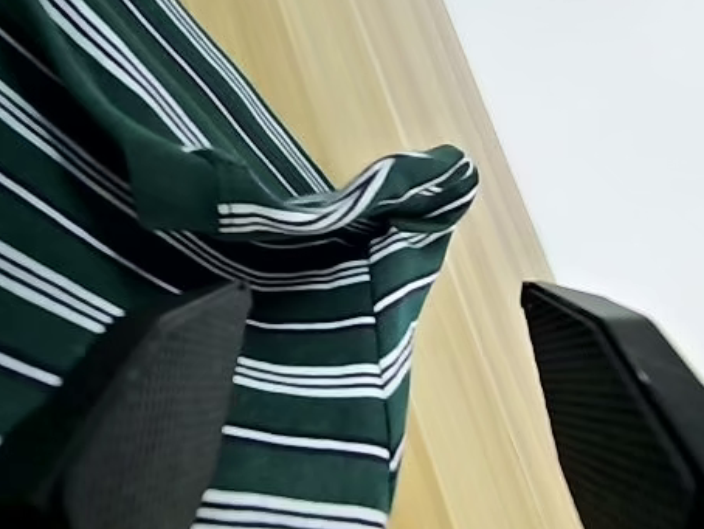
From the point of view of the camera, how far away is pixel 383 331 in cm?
18.8

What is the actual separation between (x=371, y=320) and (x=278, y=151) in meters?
0.102

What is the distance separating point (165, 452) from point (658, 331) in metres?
0.072

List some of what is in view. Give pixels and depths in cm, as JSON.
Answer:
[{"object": "striped cloth", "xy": [10, 203], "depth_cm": 11.7}]

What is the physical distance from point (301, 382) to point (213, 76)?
14.3cm

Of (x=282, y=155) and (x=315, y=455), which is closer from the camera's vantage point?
(x=315, y=455)

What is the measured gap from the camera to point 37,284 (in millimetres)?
118

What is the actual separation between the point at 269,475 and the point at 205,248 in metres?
0.072

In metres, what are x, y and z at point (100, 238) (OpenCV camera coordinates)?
(-0.069, -0.007, 0.127)

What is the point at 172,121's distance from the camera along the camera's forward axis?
0.587 ft

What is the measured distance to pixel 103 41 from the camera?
0.165 m

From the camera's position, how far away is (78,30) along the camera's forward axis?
15.7 centimetres

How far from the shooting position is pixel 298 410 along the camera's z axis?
15.3 cm

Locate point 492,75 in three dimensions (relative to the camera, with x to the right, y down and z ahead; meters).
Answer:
(0.186, -0.251, 0.629)

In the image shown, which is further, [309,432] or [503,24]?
[503,24]

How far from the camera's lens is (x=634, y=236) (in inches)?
22.48

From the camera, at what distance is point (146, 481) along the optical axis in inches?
2.41

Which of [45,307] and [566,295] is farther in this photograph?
[45,307]
